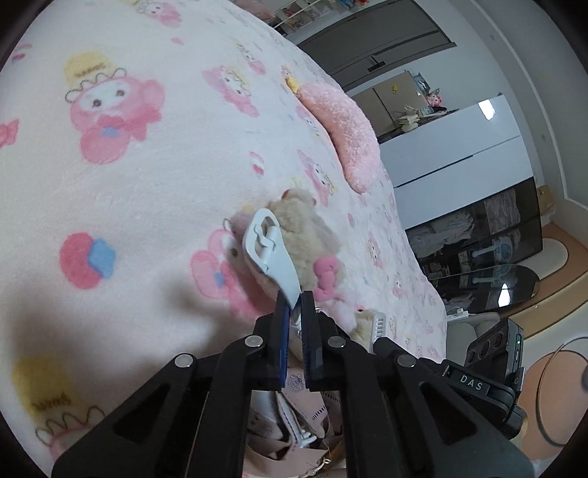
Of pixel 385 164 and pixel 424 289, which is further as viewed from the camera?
pixel 385 164

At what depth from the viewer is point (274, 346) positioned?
78mm

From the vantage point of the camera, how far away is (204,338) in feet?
0.393

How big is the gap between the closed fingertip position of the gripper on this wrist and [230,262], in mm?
55

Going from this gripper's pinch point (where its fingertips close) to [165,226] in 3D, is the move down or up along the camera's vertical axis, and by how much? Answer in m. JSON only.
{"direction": "up", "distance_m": 0.043}

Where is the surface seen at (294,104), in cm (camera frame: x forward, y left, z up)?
(40.0, -0.6, 27.4)

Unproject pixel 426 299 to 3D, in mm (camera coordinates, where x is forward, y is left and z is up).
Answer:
(1054, -741, -331)

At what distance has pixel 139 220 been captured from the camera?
0.106 m

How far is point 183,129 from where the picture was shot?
0.144 metres

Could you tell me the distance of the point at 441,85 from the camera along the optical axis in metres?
1.378

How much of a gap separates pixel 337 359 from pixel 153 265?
4.11 inches

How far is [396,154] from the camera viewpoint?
5.420ft

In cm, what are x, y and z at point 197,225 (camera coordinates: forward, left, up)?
(14.2, 6.3, 0.9)

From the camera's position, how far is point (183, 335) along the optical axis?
0.360 ft

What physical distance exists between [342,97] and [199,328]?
0.591 meters

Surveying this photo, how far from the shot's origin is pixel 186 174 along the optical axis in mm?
141

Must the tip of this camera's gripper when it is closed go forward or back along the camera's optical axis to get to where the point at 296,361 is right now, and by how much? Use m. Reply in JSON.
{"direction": "forward", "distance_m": 0.033}

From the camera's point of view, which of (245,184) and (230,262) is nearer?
(230,262)

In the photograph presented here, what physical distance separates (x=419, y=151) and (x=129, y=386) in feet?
6.648

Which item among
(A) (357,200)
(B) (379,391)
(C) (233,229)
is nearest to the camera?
(B) (379,391)

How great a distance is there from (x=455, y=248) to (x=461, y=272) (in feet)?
0.873

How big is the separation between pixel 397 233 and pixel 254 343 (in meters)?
0.884

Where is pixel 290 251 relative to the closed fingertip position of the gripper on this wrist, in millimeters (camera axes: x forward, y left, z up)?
(16, 1, 27)

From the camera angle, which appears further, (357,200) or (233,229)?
(357,200)

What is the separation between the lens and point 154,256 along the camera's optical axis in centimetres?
11.0

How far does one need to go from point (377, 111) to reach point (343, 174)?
1562 mm

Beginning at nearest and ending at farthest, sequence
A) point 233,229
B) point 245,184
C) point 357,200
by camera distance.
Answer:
point 233,229 < point 245,184 < point 357,200
